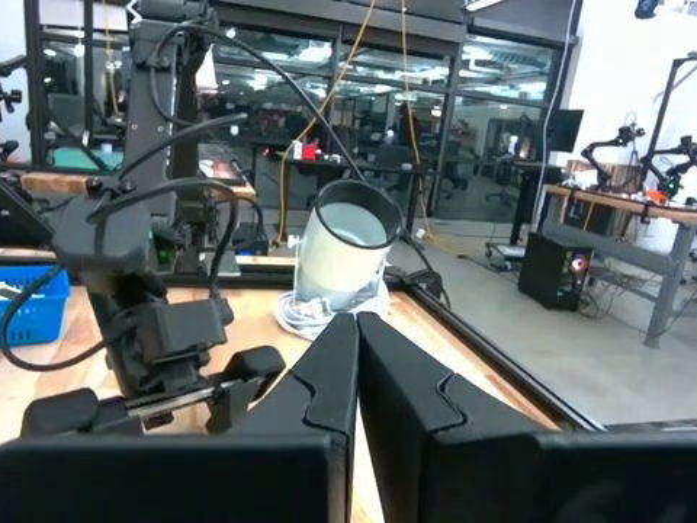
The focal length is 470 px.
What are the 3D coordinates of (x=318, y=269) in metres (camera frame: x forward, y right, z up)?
(0.580, -0.037, -0.010)

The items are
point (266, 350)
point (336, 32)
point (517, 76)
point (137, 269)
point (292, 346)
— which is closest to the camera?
point (137, 269)

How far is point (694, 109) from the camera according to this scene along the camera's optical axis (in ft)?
12.011

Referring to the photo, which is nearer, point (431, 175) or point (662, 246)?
point (662, 246)

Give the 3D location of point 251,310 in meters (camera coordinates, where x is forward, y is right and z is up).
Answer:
(0.663, -0.137, -0.069)

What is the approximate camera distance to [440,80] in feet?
16.550

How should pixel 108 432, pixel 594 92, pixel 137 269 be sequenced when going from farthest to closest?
1. pixel 594 92
2. pixel 137 269
3. pixel 108 432

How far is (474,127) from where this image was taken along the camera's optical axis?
205.30 inches

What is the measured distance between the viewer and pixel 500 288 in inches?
154.80

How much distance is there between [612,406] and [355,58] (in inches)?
154.77

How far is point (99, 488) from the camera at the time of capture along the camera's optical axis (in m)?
0.033

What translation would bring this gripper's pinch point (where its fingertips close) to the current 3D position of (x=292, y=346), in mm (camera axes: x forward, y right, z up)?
(461, -73, -85)

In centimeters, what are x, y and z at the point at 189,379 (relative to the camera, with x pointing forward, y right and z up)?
(34.5, -11.8, -8.8)

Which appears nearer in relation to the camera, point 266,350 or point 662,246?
point 266,350

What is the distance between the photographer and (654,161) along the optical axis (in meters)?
3.635

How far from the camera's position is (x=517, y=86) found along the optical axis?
16.768ft

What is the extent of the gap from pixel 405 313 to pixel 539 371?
7.019ft

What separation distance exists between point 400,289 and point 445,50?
4807 millimetres

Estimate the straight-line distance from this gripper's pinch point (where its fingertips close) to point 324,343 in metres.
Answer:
0.025

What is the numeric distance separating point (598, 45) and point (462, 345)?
4.803 metres

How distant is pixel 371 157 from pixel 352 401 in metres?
5.139

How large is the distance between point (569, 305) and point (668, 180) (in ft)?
3.612

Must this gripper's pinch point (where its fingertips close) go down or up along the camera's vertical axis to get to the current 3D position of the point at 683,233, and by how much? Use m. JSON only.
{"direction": "up", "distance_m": 0.200}

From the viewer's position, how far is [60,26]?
8.956ft

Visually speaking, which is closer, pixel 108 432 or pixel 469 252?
pixel 108 432

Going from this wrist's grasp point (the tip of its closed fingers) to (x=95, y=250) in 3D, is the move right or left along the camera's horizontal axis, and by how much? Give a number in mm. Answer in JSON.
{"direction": "left", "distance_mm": 168}

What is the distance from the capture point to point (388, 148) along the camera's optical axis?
5095 millimetres
